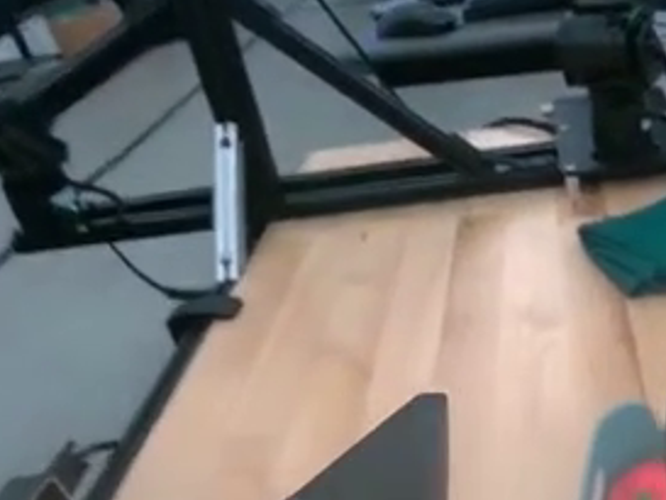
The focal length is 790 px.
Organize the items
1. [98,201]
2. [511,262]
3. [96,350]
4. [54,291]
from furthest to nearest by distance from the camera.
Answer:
[54,291]
[96,350]
[98,201]
[511,262]

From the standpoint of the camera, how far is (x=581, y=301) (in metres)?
0.57

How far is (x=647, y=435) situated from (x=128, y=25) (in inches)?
25.66

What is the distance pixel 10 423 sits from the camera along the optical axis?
89.67 inches

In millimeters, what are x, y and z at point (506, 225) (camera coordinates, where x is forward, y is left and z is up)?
(699, -157, 22)

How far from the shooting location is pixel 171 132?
419.3 cm

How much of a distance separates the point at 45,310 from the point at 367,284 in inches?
93.92

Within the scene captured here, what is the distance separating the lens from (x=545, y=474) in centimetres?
42.8

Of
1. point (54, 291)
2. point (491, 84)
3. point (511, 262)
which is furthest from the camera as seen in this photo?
point (54, 291)

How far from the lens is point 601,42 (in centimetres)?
67.1

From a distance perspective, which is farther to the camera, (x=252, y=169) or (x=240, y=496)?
(x=252, y=169)

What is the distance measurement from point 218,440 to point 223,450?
0.01m

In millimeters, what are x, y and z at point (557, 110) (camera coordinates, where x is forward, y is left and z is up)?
(841, -246, 153)

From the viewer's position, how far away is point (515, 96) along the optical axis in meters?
1.03

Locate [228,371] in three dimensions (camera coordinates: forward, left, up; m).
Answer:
(0.611, 0.074, -0.091)

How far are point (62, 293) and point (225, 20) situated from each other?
7.759 ft

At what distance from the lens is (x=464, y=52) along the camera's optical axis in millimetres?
1055

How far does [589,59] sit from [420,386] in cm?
35.4

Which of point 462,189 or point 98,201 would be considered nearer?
point 462,189

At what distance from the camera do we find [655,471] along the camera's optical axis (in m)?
0.35

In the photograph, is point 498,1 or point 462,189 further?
point 498,1

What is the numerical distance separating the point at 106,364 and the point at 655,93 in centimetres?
200.6

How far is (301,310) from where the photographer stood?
66.3 cm
